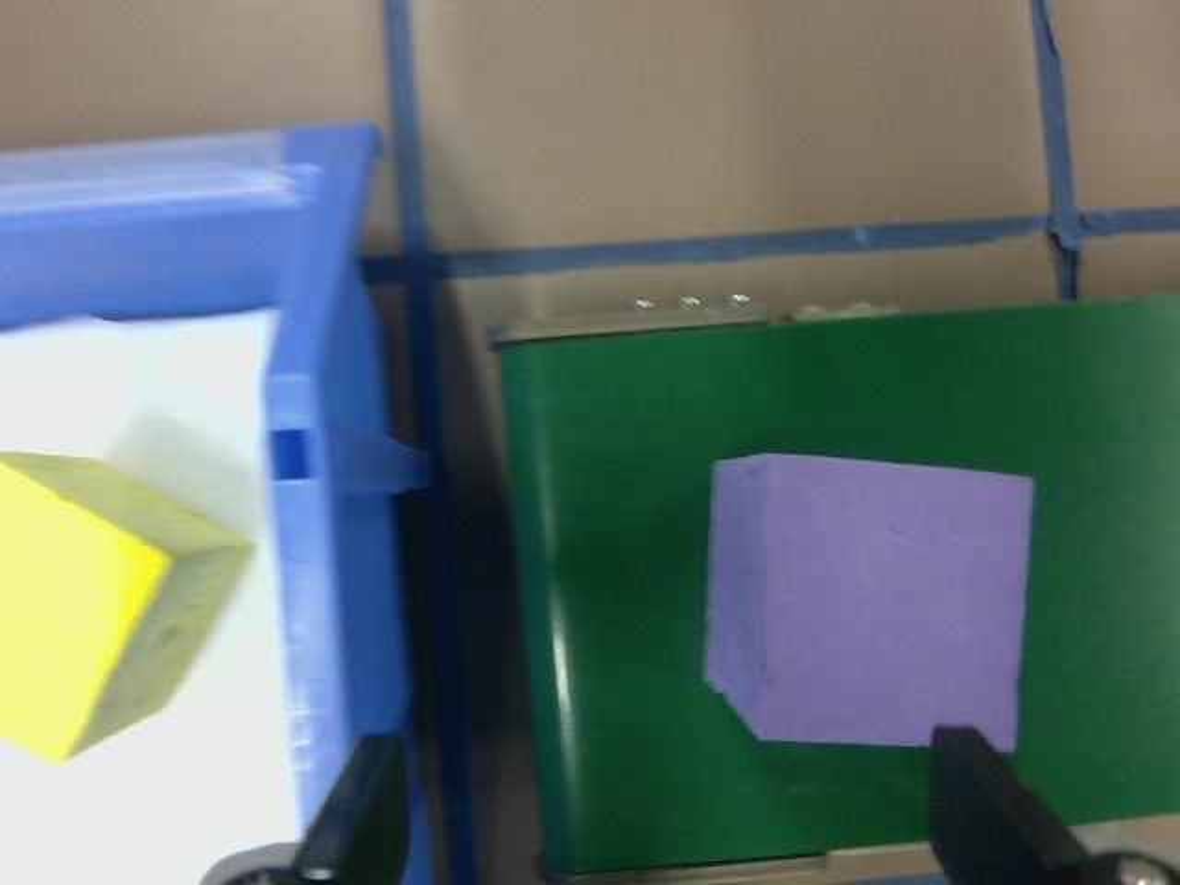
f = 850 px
### Ignore everything else; how wide is the purple block (inches)? Round it. Write numbers in words.
three inches

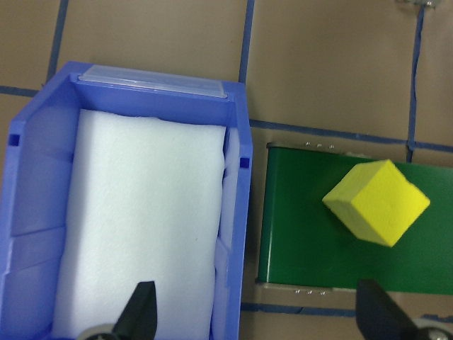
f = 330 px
### Ignore everything else; how wide is the yellow block (inches)? Round it. Write numbers in words.
three inches

